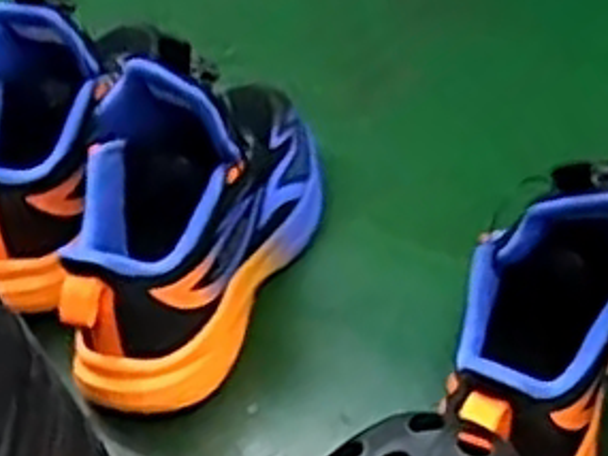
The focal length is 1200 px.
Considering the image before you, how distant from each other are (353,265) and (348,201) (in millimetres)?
63

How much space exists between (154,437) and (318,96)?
12.57 inches

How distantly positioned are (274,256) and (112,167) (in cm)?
11.0

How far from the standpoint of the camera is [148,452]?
64.1 cm

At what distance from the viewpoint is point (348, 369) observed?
668 millimetres

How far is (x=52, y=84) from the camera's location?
758 mm

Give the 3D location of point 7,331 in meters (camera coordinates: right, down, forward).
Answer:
(-0.103, 0.037, 0.433)

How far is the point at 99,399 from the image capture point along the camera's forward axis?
0.646m

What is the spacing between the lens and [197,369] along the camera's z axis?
0.645m

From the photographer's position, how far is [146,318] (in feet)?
2.038

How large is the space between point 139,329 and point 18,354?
18.6 centimetres

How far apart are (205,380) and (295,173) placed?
156 millimetres

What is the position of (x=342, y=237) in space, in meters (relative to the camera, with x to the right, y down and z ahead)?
(0.025, 0.006, 0.754)

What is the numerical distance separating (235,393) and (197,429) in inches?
1.22

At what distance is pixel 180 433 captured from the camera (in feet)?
2.135

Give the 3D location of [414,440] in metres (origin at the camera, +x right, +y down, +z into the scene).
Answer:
(0.032, 0.061, 0.340)

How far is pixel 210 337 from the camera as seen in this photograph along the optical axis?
2.146 feet

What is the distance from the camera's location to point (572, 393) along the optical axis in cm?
52.5
